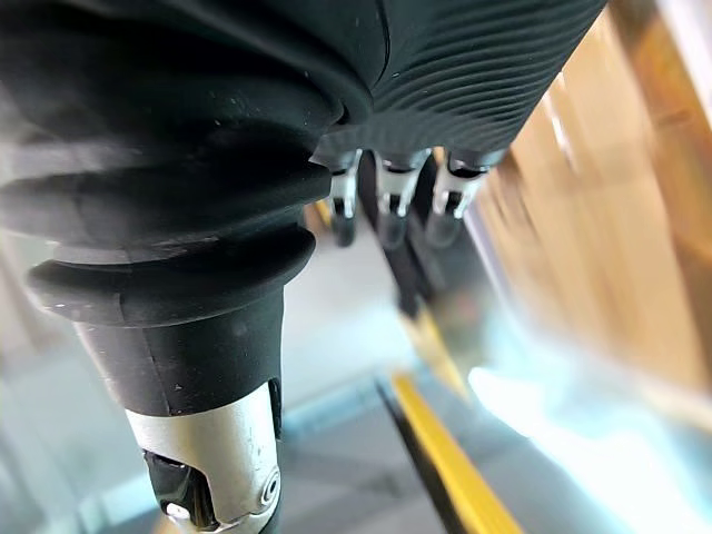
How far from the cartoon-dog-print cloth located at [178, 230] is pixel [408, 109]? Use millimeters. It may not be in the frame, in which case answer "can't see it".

can't see it

